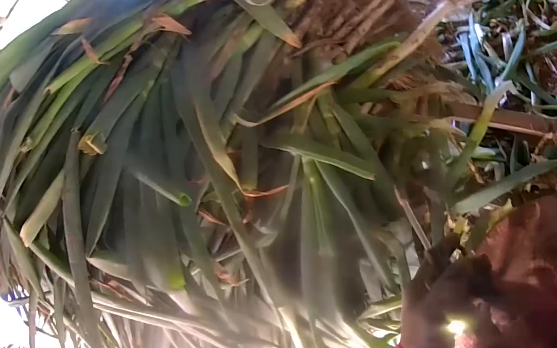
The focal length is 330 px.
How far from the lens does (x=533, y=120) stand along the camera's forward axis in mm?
510

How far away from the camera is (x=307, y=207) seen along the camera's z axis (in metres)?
0.496

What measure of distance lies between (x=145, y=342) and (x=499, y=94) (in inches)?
34.49

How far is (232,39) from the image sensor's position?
1.668 ft

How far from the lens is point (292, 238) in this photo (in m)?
0.559

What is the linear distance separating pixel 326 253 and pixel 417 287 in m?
0.197

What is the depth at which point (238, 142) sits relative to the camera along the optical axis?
550mm

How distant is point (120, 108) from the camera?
0.406 metres

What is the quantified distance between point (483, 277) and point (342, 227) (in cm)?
22.5

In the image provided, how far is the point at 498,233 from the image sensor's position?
485 millimetres

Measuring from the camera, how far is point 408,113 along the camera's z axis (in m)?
0.640

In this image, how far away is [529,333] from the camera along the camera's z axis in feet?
0.698

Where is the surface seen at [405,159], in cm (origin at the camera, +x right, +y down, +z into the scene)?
(25.7, -3.2, 64.0)

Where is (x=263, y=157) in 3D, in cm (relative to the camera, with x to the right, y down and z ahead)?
(-2.4, -2.6, 53.1)

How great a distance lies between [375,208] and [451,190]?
8.34 inches

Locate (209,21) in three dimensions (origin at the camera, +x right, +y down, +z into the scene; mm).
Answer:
(-142, -274, 552)

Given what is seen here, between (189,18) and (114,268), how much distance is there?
43.1 cm
